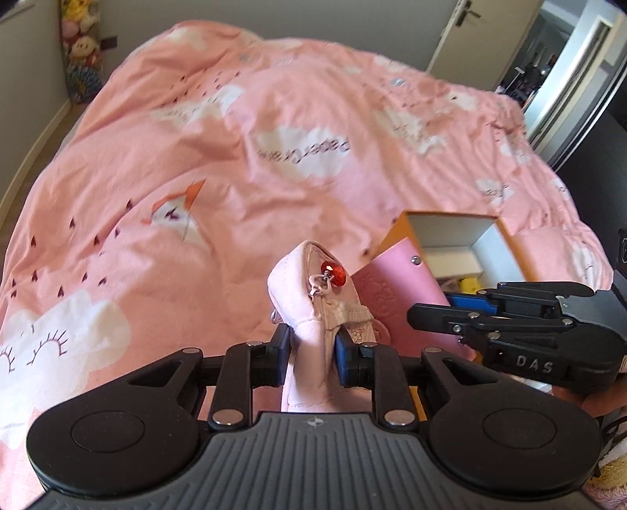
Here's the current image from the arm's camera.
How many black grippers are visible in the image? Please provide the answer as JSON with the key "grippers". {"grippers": 2}
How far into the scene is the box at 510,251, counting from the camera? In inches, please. It's roughly 16.4 inches from the lens.
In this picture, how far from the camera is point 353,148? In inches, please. Close to 20.2 inches.
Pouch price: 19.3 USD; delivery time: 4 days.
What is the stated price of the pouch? 19.3 USD
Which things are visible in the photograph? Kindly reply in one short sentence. The photograph shows a bed with pink bedding, a pink pouch, an open box, two black grippers, a door and some soft toys.
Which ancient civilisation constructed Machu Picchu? The Inca civilisation
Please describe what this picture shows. A black gripper holds a small pink pouch above a bed with pink patterned bedding, while a second gripper reaches in from the right beside an open box.
